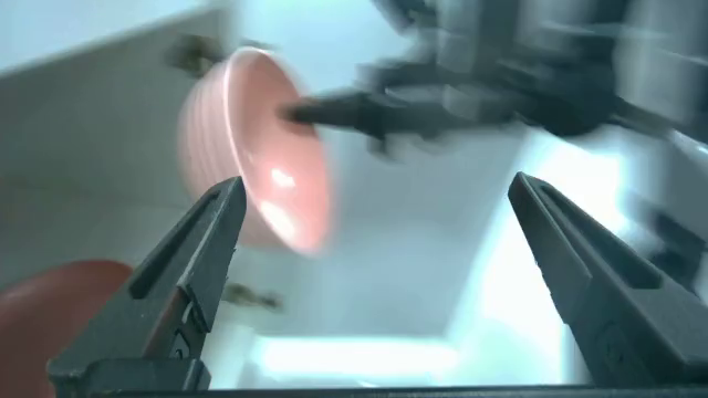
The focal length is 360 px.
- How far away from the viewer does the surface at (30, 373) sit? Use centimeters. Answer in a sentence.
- The surface at (30, 373) sits 33.2 cm from the camera.
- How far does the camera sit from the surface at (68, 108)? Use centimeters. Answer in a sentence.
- Measured from the camera, the surface at (68, 108) is 47.8 cm away.
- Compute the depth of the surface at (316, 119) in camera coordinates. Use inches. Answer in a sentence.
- In camera coordinates, the surface at (316, 119) has a depth of 12.5 in.
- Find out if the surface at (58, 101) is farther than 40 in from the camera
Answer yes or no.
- no
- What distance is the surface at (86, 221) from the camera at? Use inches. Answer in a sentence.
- Seen from the camera, the surface at (86, 221) lies at a depth of 19.7 in.
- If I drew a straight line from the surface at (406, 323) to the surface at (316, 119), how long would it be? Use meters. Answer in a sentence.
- The straight-line distance between the surface at (406, 323) and the surface at (316, 119) is 0.496 m.
